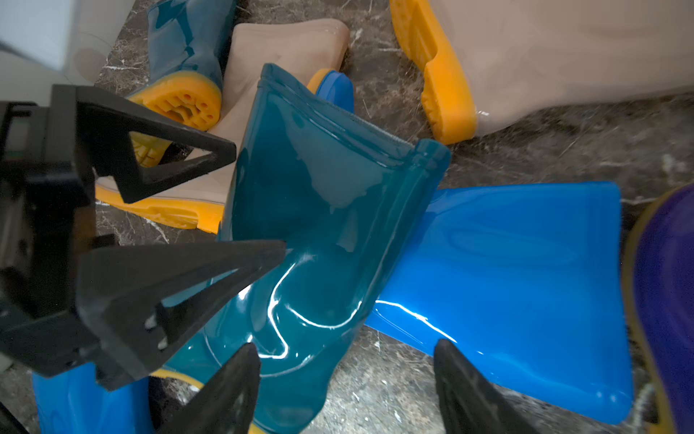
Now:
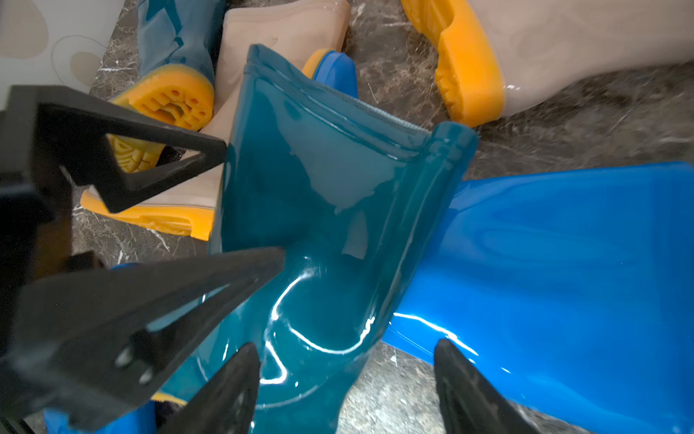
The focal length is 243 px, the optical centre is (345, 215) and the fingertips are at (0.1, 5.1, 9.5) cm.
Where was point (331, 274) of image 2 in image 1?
[326, 261]
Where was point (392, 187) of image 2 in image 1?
[380, 189]
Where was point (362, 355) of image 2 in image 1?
[350, 330]
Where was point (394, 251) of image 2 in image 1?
[379, 246]
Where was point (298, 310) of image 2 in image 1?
[296, 292]
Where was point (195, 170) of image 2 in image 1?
[205, 168]
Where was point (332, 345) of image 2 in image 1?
[325, 321]
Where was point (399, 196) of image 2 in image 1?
[386, 198]
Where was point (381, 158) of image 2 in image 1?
[372, 165]
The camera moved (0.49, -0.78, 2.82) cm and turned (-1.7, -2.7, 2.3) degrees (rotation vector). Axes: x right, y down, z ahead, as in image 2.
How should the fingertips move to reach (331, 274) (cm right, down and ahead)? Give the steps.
Match in image 1: (326, 261)
Lens distortion: small
Without the rotation = (326, 261) rotated by (1.7, 2.7, -2.3) degrees = (339, 254)
Parallax in y = 254 - 274 = -20 px
Pixels from centre = 254 - 215 = 39 px
Depth = (focal length * move down - pixels from centre * move ahead) / parallax = (243 * (-0.78) - 39 * 2.82) / (-20) = (-189.54 - 109.98) / (-20) = -299.52 / (-20) = 15.0 cm
Right of the camera ~ -0.9 cm
Down from the camera ~ 3.4 cm
From the fingertips = (right, down, depth) - fingertips = (-0.9, 3.4, 15.0) - (0.1, 5.1, 9.5) = (-1.0, -1.7, 5.5) cm
Would the fingertips close on that exact spot? no
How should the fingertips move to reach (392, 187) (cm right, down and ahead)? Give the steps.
Match in image 1: (380, 189)
Lens distortion: small
Without the rotation = (380, 189) rotated by (1.7, 2.7, -2.3) degrees = (391, 180)
Parallax in y = 180 - 187 = -7 px, too small to triangulate
Depth by eye ~ 13.9 cm
Right of the camera = (x - centre x) * depth / focal length = (392 - 345) * 13.9 / 243 = 2.7 cm
Down from the camera = (y - centre y) * depth / focal length = (187 - 215) * 13.9 / 243 = -1.6 cm
From the fingertips = (right, down, depth) - fingertips = (2.7, -1.6, 13.9) - (0.1, 5.1, 9.5) = (2.6, -6.7, 4.4) cm
Would the fingertips close on that exact spot? no
